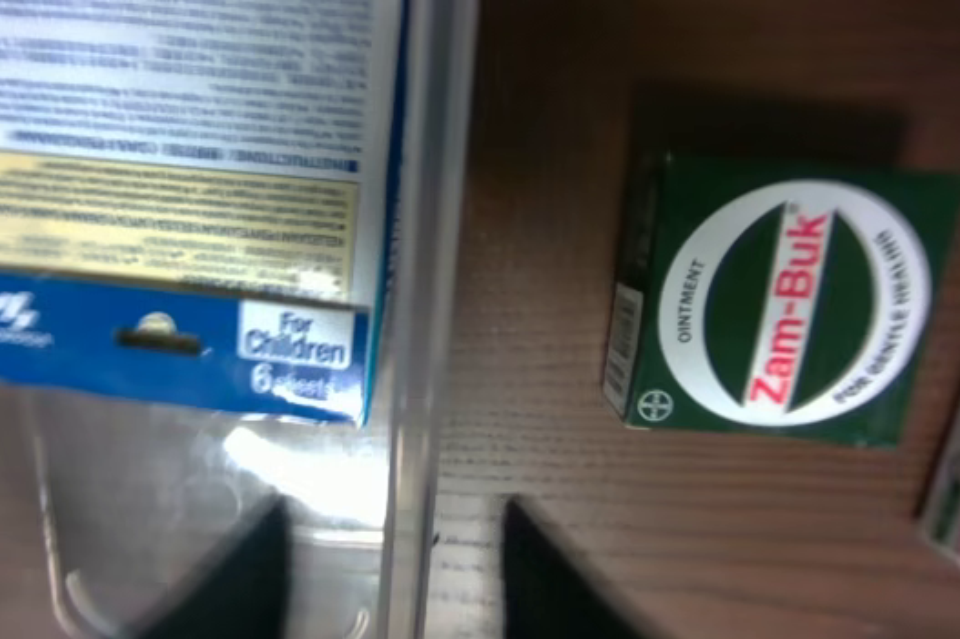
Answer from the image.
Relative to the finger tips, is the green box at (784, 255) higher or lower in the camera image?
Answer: higher
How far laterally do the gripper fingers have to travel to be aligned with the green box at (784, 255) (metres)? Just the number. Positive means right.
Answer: +0.085
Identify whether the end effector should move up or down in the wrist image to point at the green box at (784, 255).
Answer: up
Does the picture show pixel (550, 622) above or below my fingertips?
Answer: below
